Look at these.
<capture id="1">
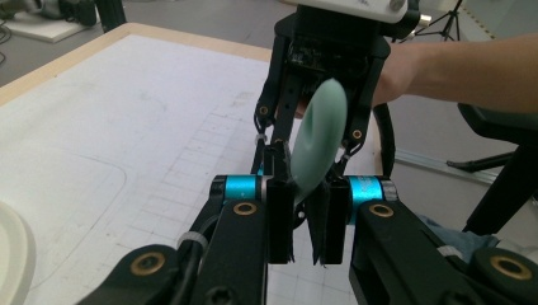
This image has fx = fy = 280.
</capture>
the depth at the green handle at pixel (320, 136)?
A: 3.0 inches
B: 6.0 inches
A

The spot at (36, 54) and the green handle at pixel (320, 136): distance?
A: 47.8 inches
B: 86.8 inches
B

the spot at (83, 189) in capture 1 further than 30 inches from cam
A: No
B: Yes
A

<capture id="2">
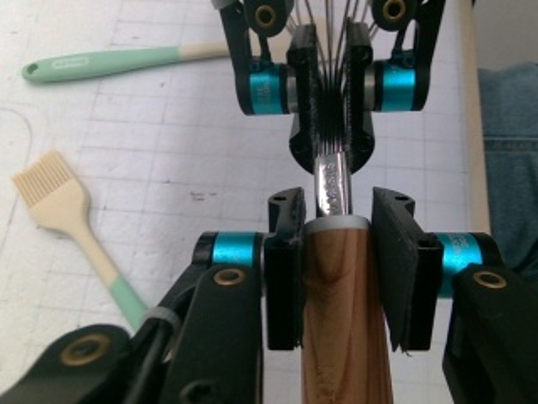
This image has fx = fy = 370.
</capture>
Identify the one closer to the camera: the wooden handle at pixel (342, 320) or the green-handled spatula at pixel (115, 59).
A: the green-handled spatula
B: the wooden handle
B

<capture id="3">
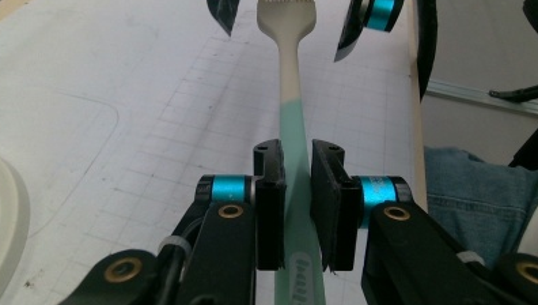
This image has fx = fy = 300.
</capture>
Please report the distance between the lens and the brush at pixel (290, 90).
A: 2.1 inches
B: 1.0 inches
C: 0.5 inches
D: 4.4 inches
D

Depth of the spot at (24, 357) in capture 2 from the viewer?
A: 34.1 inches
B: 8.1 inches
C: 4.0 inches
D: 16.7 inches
B

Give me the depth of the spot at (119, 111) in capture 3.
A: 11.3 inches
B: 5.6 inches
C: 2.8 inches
A

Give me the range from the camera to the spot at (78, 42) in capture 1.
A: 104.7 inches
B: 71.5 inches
B

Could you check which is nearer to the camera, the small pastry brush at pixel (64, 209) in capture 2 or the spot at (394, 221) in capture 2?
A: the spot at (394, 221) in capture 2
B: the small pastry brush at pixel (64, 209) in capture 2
A

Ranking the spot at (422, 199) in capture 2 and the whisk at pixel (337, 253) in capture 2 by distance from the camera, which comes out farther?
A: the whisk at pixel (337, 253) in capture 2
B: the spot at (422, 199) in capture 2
B

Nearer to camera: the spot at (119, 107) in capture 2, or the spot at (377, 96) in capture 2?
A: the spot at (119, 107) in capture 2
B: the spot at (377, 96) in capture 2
B

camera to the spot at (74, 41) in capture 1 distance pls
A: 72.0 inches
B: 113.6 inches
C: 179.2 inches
A

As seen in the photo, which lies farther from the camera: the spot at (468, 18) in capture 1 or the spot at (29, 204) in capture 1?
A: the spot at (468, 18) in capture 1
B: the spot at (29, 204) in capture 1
A

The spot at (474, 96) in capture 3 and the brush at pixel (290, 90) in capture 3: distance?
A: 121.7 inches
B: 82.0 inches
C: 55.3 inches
C

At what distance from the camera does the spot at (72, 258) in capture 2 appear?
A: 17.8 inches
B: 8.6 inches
B

